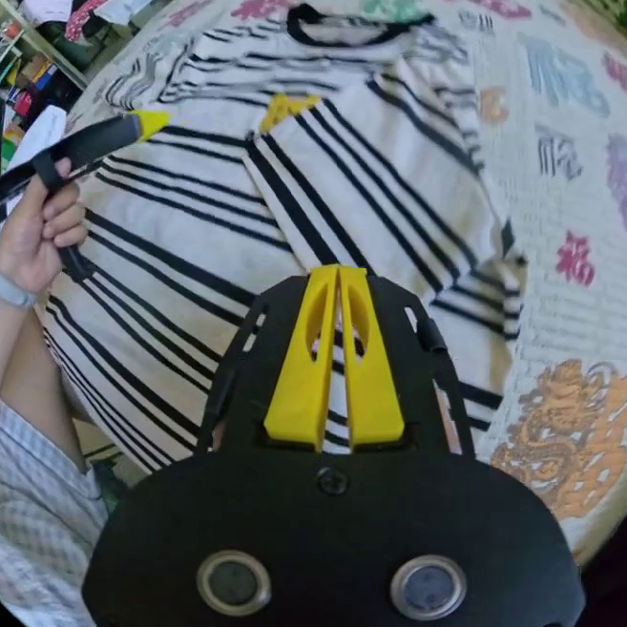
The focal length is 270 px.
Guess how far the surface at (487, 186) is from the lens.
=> 186 mm
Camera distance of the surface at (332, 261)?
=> 211 mm
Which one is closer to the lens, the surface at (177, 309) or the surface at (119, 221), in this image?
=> The surface at (177, 309)
